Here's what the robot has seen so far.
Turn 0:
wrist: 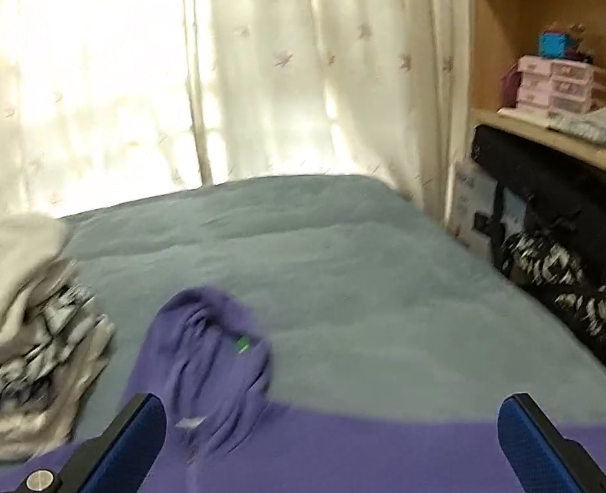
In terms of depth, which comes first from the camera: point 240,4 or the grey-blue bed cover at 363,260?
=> grey-blue bed cover at 363,260
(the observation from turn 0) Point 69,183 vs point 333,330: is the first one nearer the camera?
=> no
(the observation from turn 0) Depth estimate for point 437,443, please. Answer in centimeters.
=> 44.2
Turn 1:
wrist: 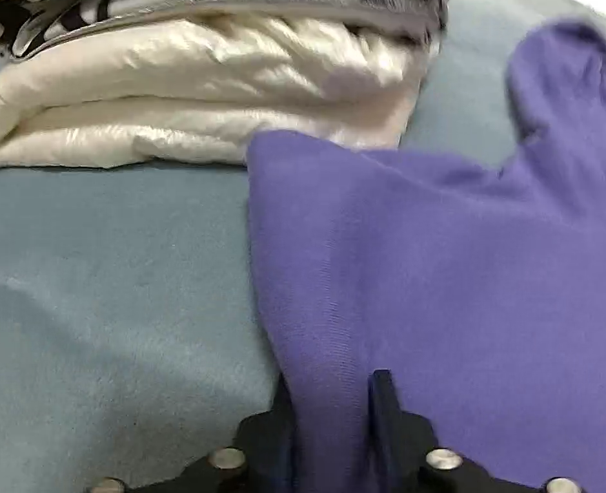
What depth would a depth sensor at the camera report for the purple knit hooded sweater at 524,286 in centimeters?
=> 14.3
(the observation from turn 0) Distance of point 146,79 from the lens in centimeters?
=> 110.3
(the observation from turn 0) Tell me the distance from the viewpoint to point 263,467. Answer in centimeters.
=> 42.7
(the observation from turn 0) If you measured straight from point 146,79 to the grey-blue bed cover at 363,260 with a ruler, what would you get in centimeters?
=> 86.9
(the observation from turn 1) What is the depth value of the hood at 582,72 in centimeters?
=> 26.5
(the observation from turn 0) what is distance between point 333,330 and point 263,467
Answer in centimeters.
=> 28.7
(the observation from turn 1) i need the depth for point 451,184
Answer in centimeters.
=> 17.6
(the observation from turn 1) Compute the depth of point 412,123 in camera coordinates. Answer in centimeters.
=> 23.8
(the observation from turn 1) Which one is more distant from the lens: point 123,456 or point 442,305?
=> point 442,305
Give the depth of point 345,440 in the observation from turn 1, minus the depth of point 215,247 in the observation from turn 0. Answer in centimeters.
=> -83.5
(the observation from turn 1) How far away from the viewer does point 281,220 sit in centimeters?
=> 14.1
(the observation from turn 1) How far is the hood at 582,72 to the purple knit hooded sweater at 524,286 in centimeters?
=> 26.4
